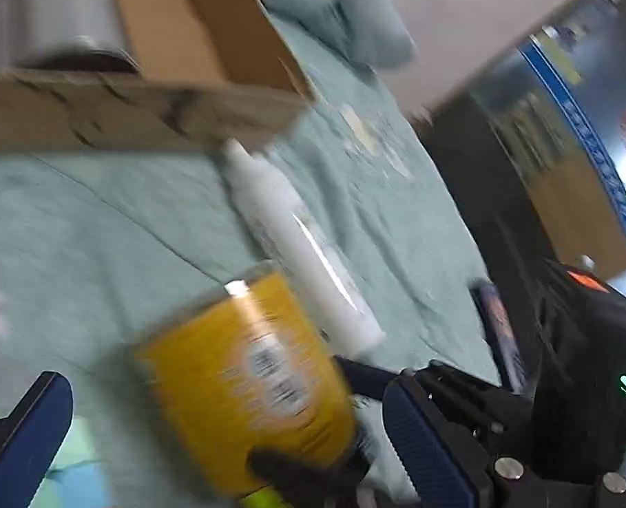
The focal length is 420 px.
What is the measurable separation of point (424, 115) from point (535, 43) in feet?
2.82

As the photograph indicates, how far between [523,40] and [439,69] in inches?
24.52

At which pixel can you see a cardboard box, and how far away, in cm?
[58, 112], 18.7 cm

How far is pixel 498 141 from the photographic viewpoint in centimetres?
226.9

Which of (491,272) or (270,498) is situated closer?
(270,498)

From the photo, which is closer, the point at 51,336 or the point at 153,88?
the point at 51,336

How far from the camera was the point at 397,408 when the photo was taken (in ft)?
0.35

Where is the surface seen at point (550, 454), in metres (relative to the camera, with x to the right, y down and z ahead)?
(0.088, 0.068, 0.122)

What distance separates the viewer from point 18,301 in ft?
0.56

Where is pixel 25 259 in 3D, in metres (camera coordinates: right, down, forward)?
(-0.147, 0.003, 0.183)

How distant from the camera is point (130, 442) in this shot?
18.3 cm

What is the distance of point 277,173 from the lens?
0.32m

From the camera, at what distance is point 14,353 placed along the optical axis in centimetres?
16.0

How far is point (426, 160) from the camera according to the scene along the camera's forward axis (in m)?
0.66

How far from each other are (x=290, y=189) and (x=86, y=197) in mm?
148

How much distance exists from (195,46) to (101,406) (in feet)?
1.08

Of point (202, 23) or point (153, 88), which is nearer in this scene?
point (153, 88)

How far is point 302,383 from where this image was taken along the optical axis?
0.18 metres
